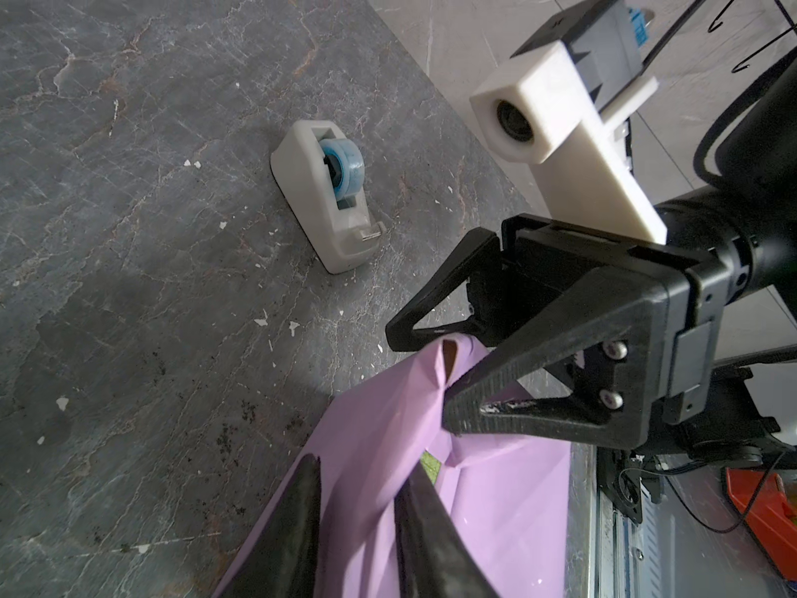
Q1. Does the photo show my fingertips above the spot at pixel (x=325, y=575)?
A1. Yes.

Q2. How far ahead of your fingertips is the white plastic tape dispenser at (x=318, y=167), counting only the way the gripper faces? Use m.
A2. 0.217 meters forward.

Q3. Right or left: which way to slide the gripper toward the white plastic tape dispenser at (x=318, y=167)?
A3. Left, I think.

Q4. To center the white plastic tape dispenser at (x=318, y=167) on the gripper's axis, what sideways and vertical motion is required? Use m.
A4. It's 0.029 meters left and 0.046 meters up in the gripper's frame.

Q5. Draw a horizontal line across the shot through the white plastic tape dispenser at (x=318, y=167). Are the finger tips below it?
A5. Yes.

